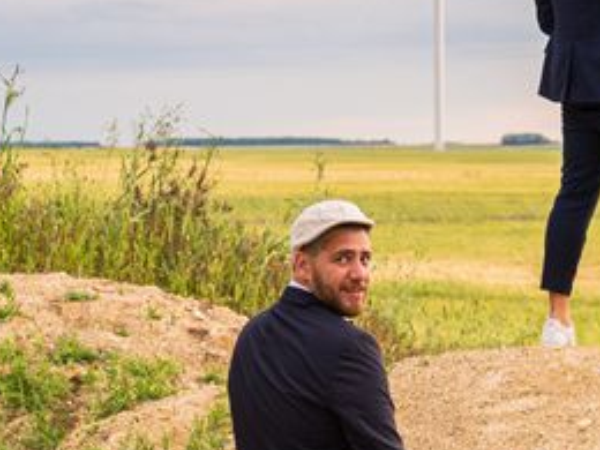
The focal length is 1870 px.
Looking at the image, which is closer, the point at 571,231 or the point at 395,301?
the point at 571,231

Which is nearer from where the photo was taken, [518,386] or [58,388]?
[518,386]

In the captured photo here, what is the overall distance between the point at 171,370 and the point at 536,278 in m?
14.6

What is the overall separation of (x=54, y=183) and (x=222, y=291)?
6.96ft

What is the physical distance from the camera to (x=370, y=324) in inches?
592

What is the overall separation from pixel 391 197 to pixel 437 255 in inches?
770

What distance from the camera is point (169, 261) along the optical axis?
1626 cm

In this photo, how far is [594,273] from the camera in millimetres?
29446

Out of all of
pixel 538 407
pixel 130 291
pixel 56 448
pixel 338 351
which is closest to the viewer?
pixel 338 351

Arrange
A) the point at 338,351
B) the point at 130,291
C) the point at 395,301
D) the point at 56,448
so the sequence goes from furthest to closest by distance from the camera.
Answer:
1. the point at 395,301
2. the point at 130,291
3. the point at 56,448
4. the point at 338,351

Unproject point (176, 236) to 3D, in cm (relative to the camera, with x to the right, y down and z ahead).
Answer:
(-108, 10, 1664)

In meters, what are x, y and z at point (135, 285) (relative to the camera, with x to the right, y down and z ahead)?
(-1.27, 0.46, 14.62)

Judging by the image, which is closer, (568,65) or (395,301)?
(568,65)

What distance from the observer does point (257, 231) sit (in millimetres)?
17404

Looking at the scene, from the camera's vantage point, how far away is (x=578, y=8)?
31.6 feet

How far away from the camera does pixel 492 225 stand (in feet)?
130

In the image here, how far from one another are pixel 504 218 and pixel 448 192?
9.04m

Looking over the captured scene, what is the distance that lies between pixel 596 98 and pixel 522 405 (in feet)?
5.30

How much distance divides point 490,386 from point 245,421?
14.5 ft

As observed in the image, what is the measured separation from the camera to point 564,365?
983 cm

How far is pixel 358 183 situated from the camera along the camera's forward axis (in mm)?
57776

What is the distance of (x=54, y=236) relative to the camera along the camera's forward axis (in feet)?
52.5

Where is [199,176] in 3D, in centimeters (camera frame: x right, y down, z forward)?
(-91, -44, 1712)
